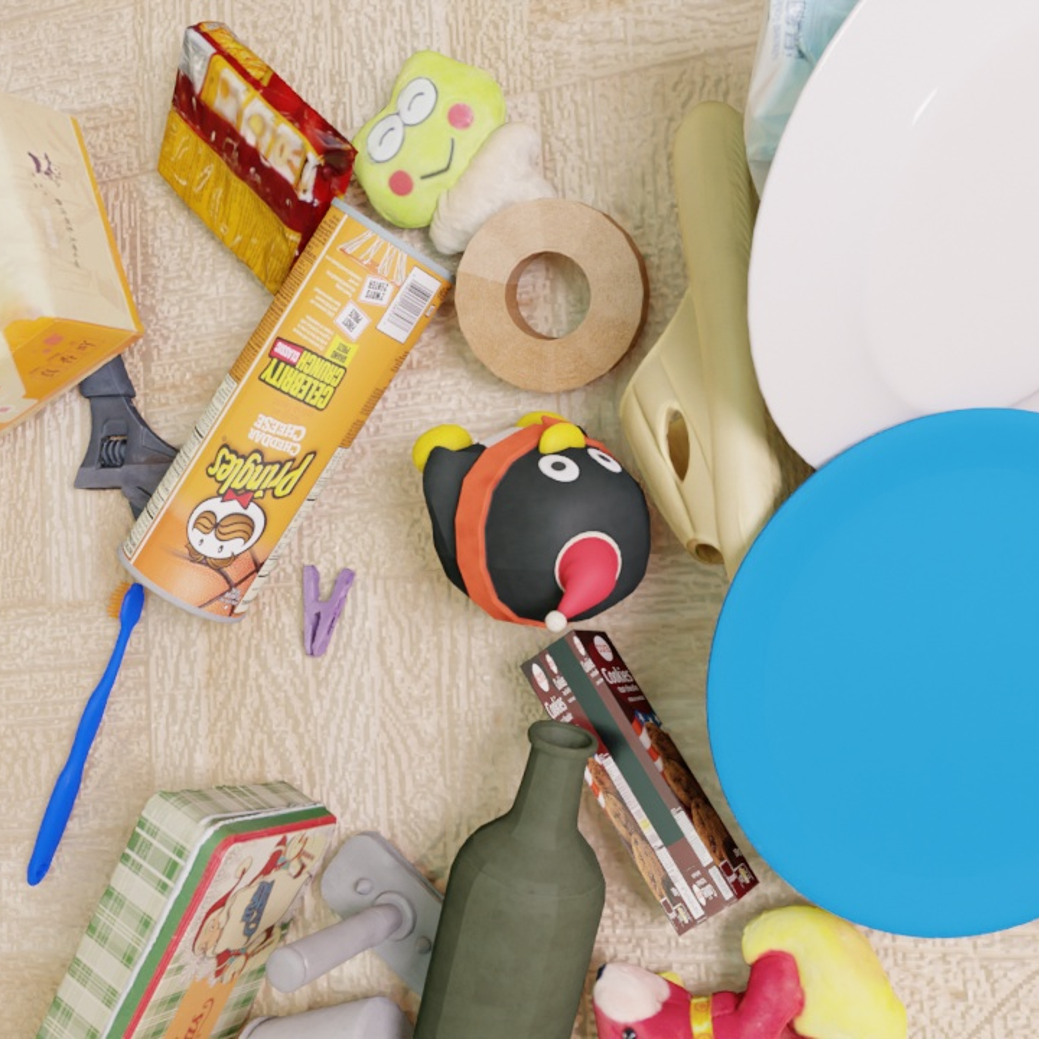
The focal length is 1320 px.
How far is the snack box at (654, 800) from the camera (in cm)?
62.2
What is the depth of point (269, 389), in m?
0.652
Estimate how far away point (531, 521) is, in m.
0.567
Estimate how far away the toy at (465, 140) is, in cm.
68.8
